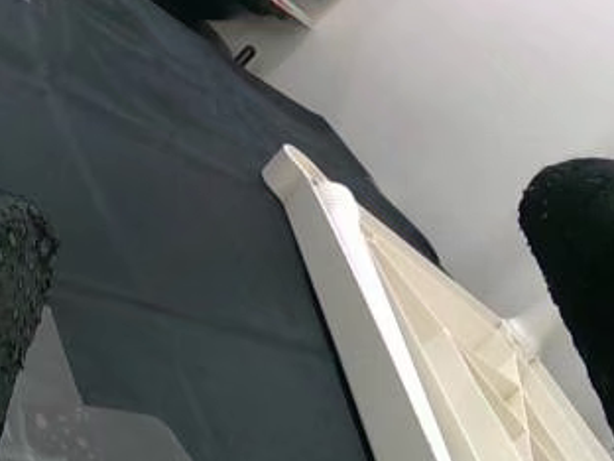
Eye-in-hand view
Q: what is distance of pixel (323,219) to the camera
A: 67.3 centimeters.
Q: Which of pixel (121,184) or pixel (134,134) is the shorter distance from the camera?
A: Pixel (121,184).
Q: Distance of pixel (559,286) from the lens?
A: 10.1 centimeters.
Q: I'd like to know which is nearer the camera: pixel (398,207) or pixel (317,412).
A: Pixel (317,412).
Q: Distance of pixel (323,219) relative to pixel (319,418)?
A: 23.4 centimeters.
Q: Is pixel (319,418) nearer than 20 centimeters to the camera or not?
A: No.
